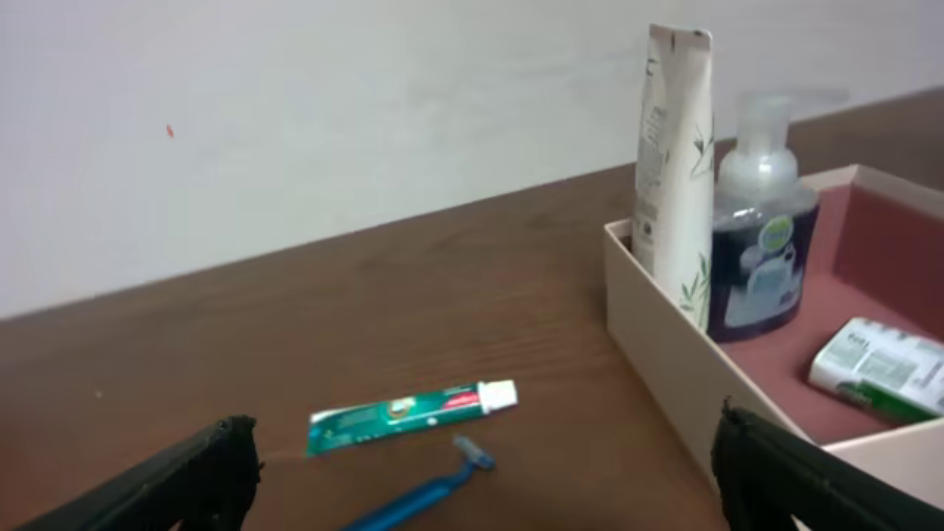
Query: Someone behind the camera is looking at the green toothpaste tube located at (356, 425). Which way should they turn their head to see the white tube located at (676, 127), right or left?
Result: right
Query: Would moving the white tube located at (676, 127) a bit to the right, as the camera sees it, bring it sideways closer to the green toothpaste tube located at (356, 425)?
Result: no
